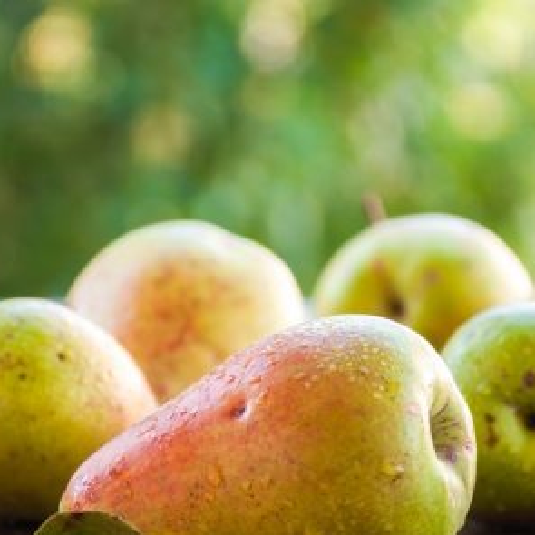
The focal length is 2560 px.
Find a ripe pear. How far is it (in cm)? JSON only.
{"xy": [298, 468], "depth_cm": 56.6}
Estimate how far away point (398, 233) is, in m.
0.814
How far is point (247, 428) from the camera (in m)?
0.574
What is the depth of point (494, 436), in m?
0.657
